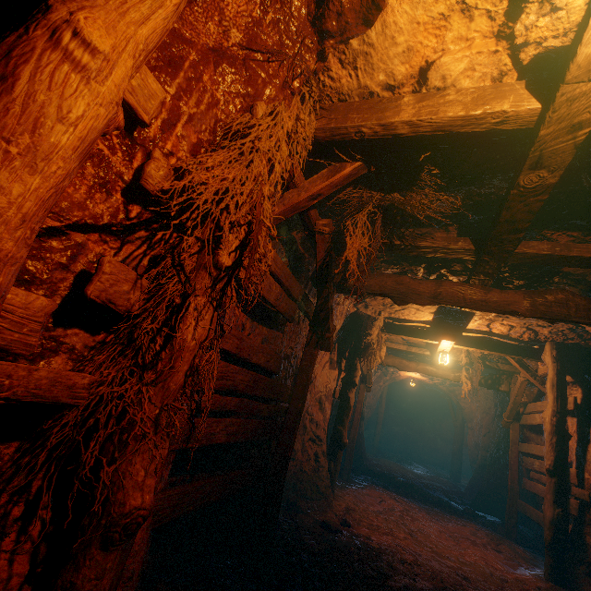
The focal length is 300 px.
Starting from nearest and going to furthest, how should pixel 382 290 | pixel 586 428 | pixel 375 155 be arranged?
1. pixel 375 155
2. pixel 382 290
3. pixel 586 428

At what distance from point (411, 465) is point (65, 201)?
64.9 ft

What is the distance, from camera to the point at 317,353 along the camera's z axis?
167 inches

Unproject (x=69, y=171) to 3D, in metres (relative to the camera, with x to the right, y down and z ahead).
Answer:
(-0.83, -0.46, 1.09)

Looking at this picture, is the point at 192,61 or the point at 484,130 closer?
the point at 192,61

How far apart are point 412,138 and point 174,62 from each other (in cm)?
192

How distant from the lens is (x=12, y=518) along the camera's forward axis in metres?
1.47

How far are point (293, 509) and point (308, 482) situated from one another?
101cm

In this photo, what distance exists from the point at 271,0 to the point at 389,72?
1.03m

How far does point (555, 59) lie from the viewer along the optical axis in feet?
6.61

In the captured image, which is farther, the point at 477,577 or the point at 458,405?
the point at 458,405

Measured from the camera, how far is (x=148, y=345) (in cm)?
164

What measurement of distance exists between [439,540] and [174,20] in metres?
8.66

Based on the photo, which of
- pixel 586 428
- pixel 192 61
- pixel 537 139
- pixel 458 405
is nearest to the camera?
pixel 192 61

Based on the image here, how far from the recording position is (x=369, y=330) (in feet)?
24.5

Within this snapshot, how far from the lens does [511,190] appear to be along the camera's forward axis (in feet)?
8.30

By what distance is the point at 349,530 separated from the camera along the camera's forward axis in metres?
4.97

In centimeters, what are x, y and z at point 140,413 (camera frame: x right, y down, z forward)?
(-82, 62, 156)

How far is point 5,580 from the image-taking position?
1396mm

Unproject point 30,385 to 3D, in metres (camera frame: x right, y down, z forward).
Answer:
(-1.16, 0.39, 1.29)

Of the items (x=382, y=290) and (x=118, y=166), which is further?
(x=382, y=290)

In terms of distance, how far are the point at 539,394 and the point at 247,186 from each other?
9454 millimetres

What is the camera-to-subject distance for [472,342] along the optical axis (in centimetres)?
716
